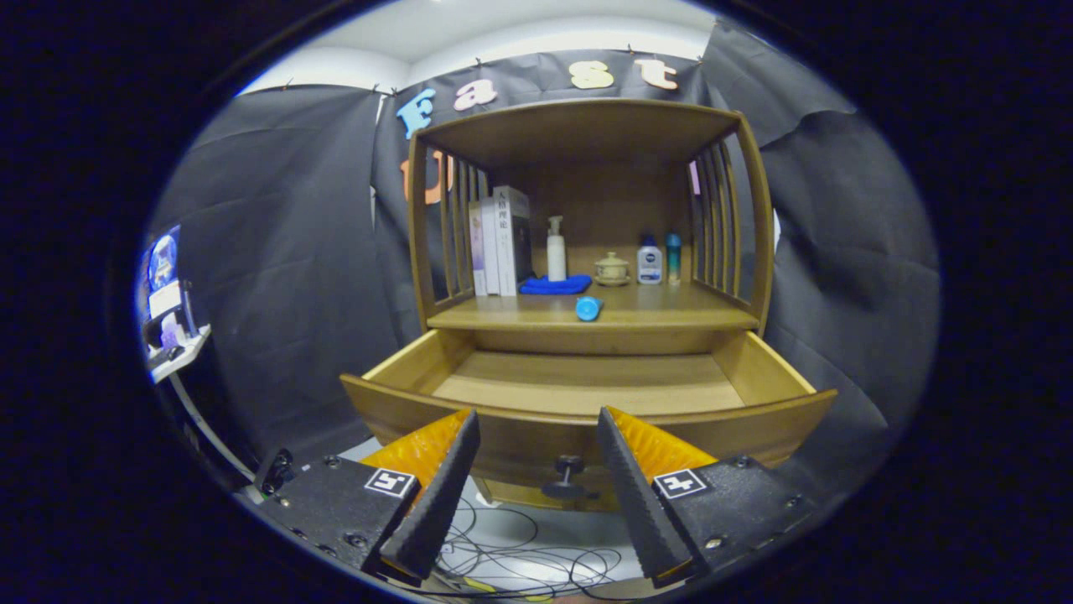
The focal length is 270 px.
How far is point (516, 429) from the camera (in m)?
0.199
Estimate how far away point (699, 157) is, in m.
0.438
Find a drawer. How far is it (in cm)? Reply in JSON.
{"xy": [724, 395], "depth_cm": 31.2}
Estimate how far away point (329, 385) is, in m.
0.876
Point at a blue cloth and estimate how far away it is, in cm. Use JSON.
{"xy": [538, 286], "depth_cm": 58.7}
